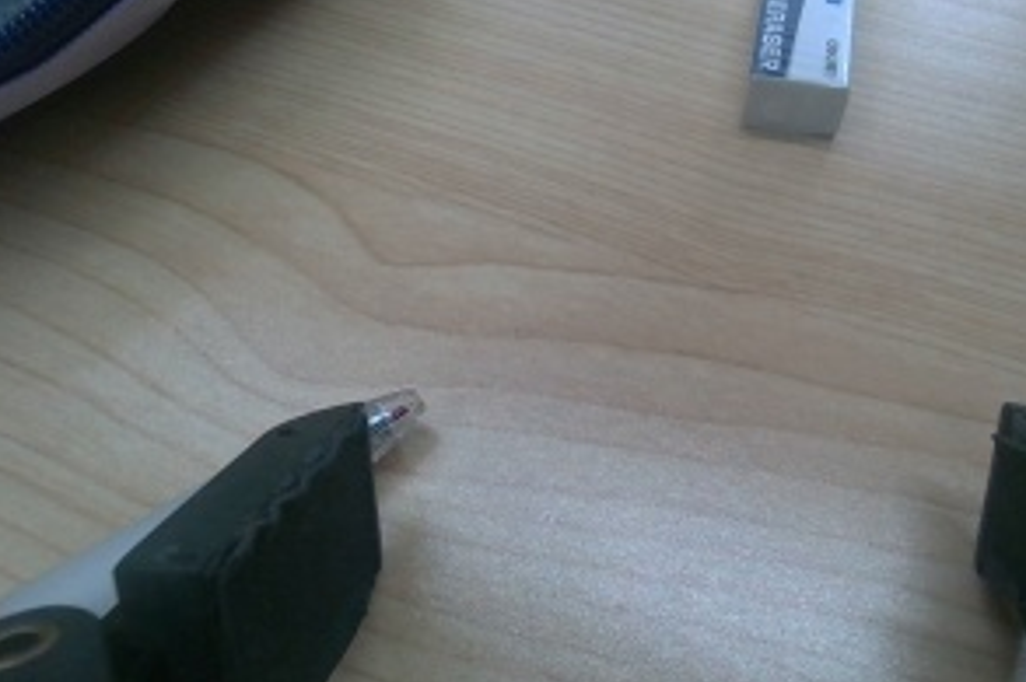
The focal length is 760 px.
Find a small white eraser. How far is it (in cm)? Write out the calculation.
Pixel: (817, 19)
Endpoints: (754, 56), (848, 60)
Size in the image = sqrt((848 - 754)^2 + (60 - 56)^2) = 94 px
Physical size: about 1.6 cm
Depth = focal length * physical size / size in the image = 760 * 1.6 / 94 = 12.9 cm
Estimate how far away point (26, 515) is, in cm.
10.5
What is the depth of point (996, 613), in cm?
9.8
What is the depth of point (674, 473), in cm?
10.8
